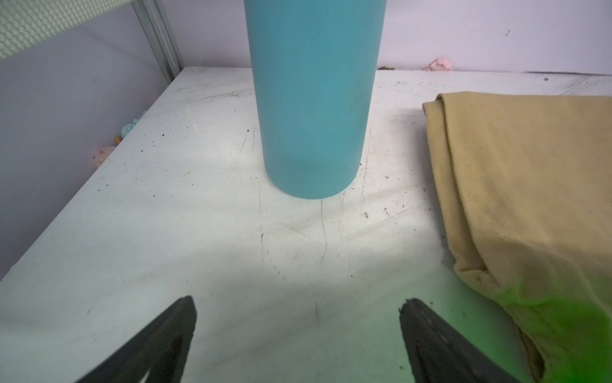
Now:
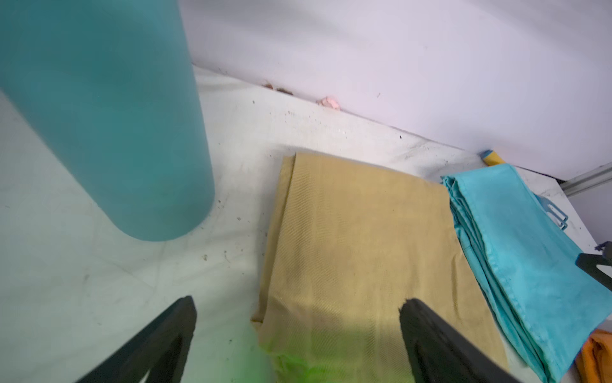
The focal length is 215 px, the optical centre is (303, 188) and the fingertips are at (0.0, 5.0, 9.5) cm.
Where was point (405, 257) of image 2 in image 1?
out of view
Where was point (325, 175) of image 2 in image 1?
[486, 108]
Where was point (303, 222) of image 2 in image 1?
[482, 158]
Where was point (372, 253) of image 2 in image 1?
[597, 188]
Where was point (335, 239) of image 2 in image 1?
[534, 175]
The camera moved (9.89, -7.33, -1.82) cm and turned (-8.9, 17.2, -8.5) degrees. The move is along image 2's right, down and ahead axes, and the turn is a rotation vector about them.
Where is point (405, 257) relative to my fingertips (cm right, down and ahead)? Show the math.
Match in image 1: out of view, so can't triangulate
Estimated depth ≈ 25.7 cm
Right of the camera ≈ 12.3 cm
Down from the camera ≈ 7.7 cm
From the fingertips = (right, down, depth) − fingertips = (12.3, 7.7, 25.7) − (0.0, 5.0, 9.5) = (12.3, 2.7, 16.2) cm
Would the fingertips close on that exact spot? no
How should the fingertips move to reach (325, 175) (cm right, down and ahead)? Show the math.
Match in image 1: (486, 108)
Lens distortion: small
Corrected for the turn = (486, 108) rotated by (8.9, -17.2, 8.5) degrees = (412, 107)
Disparity in x = 412 − 325 = 87 px
Pixels from centre = 412 − 303 = 109 px
Depth = (focal length × move right − pixels from centre × move ahead) / disparity = (215 × 9.89 − 109 × (-1.82)) / 87 = (2126.35 − (-198.38)) / 87 = 2324.73 / 87 = 26.7 cm
Right of the camera = (x − centre x) × depth / focal length = (325 − 303) × 26.7 / 215 = 2.7 cm
Down from the camera = (y − centre y) × depth / focal length = (175 − 188) × 26.7 / 215 = -1.6 cm
From the fingertips = (right, down, depth) − fingertips = (2.7, -1.6, 26.7) − (0.0, 5.0, 9.5) = (2.7, -6.6, 17.2) cm
Would the fingertips close on that exact spot? no
